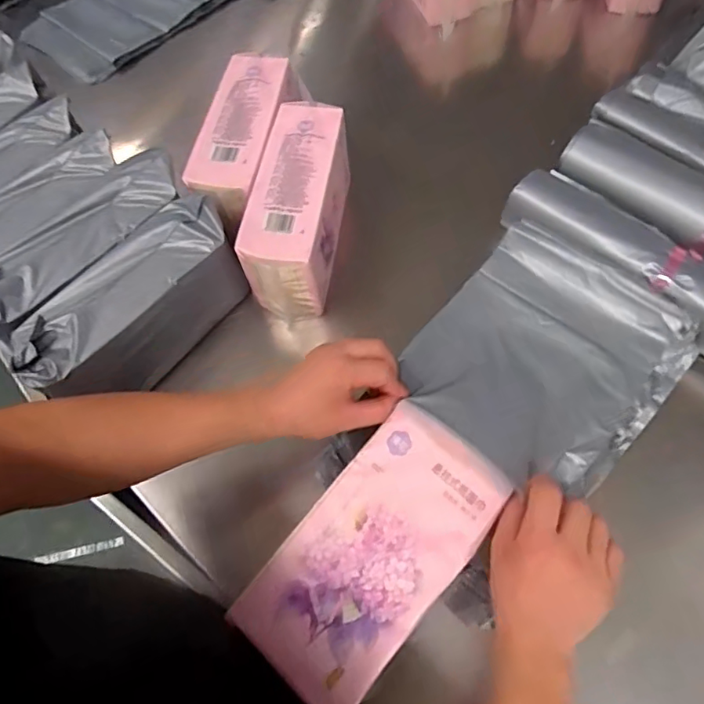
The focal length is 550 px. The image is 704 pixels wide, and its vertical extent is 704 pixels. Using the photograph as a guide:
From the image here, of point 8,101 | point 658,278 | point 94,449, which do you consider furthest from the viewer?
point 8,101

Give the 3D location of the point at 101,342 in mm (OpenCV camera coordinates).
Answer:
(-249, -12, 570)

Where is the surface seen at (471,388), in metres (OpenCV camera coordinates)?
(0.122, 0.034, 0.555)

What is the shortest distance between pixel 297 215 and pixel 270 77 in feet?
0.757

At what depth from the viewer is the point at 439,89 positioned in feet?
3.194

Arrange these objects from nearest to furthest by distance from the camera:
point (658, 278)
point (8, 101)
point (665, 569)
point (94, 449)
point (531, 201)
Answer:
point (94, 449) < point (658, 278) < point (531, 201) < point (8, 101) < point (665, 569)

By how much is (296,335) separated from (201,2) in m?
0.704

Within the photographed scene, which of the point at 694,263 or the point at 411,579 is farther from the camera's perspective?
the point at 694,263

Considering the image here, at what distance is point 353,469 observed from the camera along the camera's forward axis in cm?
52.1

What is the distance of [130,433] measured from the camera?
1.545 feet

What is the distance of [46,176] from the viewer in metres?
0.663

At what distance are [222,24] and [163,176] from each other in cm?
61.5

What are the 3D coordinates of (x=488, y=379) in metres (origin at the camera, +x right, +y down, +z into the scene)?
(0.142, 0.026, 0.564)

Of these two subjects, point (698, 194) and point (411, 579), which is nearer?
point (411, 579)

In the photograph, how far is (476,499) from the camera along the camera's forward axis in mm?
489

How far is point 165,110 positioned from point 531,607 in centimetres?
122.7

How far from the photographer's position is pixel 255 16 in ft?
3.453

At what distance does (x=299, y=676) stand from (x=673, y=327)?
0.505 m

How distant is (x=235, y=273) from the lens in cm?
65.1

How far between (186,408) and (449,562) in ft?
0.849

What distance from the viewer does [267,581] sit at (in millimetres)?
503

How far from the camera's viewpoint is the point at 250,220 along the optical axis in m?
0.623

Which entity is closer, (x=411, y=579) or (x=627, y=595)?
(x=411, y=579)
